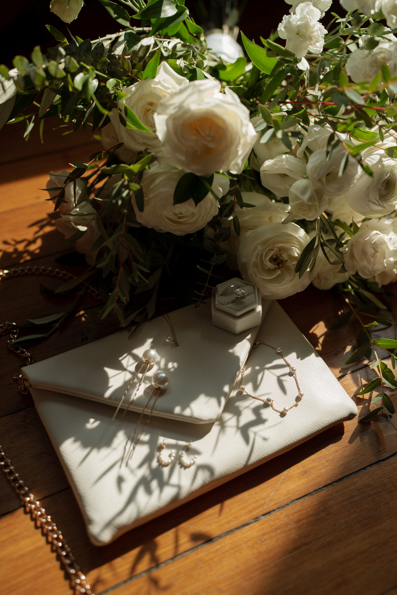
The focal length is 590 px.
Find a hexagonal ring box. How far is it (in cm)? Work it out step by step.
Location: (237, 306)
Edges: (221, 282), (251, 327)
Size in the image = √((251 - 221)² + (327 - 282)²) = 54 px
Actual size ≈ 5.0 cm
Depth = focal length × actual size / size in the image = 590 × 5.0 / 54 = 54.6 cm
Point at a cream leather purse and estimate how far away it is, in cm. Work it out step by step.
Location: (176, 428)
Edges: (57, 451), (333, 375)
Size in the image = √((333 - 57)² + (451 - 375)²) = 286 px
Actual size ≈ 24.7 cm
Depth = focal length × actual size / size in the image = 590 × 24.7 / 286 = 51.0 cm
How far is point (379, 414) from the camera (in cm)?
55.6
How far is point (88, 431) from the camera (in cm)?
50.3
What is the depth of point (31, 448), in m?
0.518
